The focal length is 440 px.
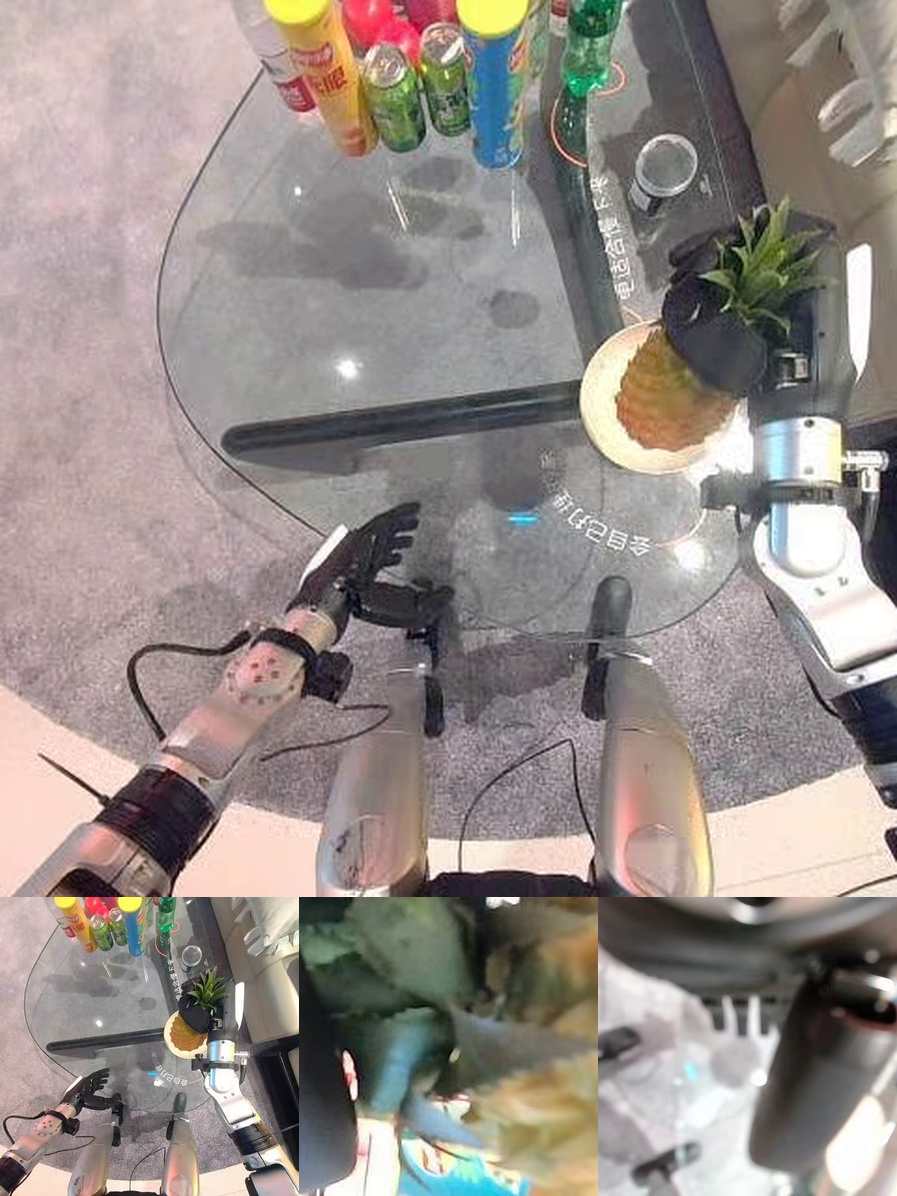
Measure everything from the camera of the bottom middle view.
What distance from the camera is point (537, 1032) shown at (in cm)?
7.0

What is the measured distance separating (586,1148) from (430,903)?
46mm

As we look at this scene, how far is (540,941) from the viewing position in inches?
2.97

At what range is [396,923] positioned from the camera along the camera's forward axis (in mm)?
73

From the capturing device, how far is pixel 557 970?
7.3cm

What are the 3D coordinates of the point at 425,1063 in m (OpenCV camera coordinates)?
(-0.005, 0.003, 0.090)

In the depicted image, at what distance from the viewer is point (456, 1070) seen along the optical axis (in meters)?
0.09

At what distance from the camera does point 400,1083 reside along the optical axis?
0.09 meters

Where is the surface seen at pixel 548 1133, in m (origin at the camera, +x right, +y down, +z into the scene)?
(0.015, 0.014, 0.080)

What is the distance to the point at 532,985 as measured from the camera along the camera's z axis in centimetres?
7.5

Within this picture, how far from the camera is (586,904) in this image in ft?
0.25

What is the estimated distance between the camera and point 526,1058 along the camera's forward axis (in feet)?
0.24

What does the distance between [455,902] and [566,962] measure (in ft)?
0.07

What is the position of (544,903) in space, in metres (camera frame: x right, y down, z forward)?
(0.016, -0.024, 0.078)
